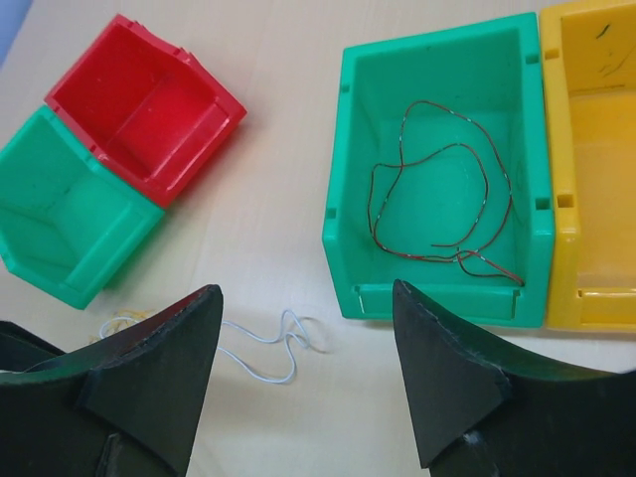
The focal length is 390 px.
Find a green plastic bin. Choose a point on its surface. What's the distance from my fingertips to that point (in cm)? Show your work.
Where the fingertips would meet: pixel (306, 292), depth ~ 14.9 cm
Green plastic bin: pixel (480, 70), depth ~ 25.9 cm
Forward = object depth - fingertip depth = 25.9 - 14.9 = 11.0 cm
Right of the fingertips ~ 11.2 cm
Down from the fingertips ~ -13.3 cm
Distance = sqrt(forward**2 + right**2 + down**2) = sqrt(11.0**2 + 11.2**2 + (-13.3)**2) = 20.6 cm
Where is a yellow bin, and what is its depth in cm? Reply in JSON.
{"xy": [588, 37], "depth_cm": 23.0}
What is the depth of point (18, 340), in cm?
21.3
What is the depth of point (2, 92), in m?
0.600
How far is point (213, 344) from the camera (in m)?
0.135
